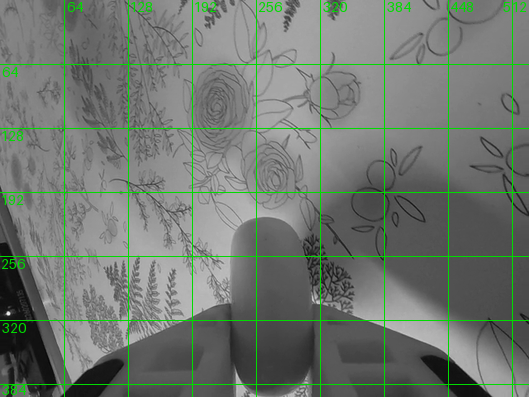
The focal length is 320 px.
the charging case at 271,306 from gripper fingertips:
1.9 centimetres
